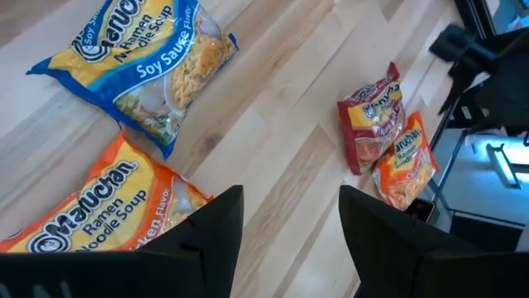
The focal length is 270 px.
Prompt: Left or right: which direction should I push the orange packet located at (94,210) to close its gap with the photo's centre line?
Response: Right

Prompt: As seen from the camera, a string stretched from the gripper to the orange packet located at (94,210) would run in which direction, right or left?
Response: Left

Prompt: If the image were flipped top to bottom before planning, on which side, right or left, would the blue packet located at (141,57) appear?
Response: Left

